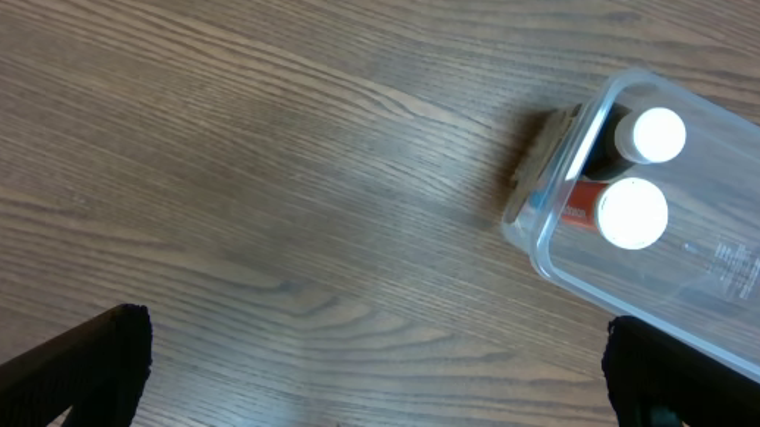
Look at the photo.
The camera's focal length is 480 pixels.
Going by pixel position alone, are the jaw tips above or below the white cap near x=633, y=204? Below
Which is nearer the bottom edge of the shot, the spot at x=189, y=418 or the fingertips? The spot at x=189, y=418
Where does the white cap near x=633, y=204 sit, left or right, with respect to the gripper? Right
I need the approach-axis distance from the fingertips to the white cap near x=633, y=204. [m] 0.14 m
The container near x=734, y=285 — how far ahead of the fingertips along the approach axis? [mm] 226 mm
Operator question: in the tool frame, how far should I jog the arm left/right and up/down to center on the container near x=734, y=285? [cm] 29 cm right and 18 cm down
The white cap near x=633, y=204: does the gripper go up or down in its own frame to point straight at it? Down
